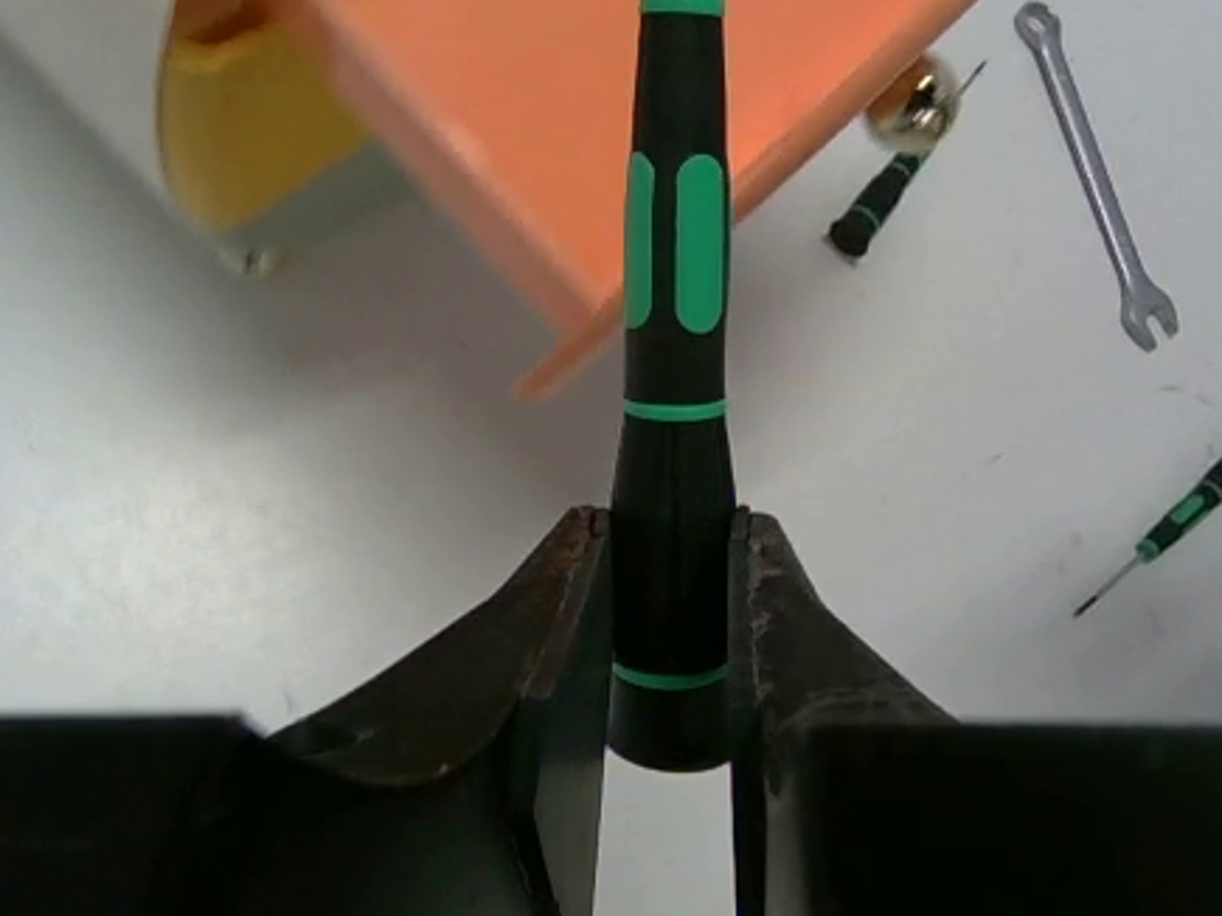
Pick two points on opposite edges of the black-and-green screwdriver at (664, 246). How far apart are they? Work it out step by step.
Physical size ≈ 1.2 cm
Edge pixels: (627, 246), (728, 247)
Apparent size = √((728 − 627)² + (247 − 246)²) = 101 px
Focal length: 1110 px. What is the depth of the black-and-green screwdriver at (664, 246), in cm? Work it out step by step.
Depth = focal length × physical size / apparent size = 1110 × 1.2 / 101 = 13.2 cm
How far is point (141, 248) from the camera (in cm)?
38.0
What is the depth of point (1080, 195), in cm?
55.3
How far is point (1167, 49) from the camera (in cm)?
61.0
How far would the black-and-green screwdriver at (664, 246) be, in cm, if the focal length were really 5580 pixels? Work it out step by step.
Depth = focal length × physical size / apparent size = 5580 × 1.2 / 101 = 66.3 cm
